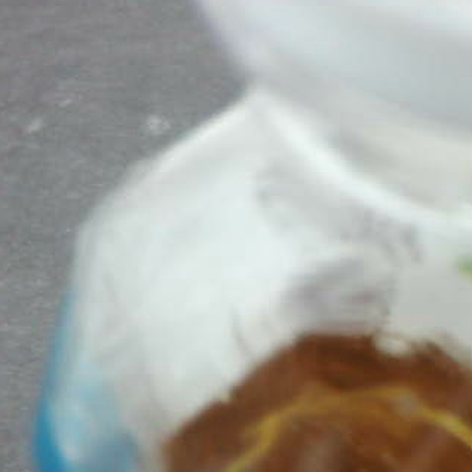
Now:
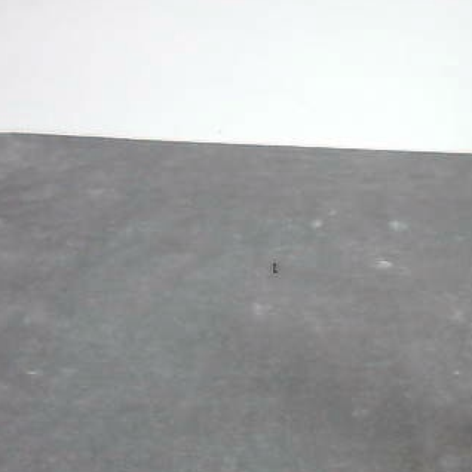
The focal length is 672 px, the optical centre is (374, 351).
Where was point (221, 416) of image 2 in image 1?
out of view
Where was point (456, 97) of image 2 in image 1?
out of view
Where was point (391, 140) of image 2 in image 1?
out of view
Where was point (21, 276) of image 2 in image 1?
out of view
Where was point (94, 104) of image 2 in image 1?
out of view
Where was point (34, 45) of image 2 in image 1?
out of view
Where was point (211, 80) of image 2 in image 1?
out of view
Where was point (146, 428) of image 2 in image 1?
out of view
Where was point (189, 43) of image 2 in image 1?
out of view
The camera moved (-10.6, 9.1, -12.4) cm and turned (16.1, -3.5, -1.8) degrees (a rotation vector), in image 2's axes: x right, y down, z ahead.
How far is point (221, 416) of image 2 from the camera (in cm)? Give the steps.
Match in image 1: out of view, so can't triangulate
Estimated depth ≈ 32.9 cm
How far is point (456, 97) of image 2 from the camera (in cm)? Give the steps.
Match in image 1: out of view, so can't triangulate
Estimated depth ≈ 67.8 cm
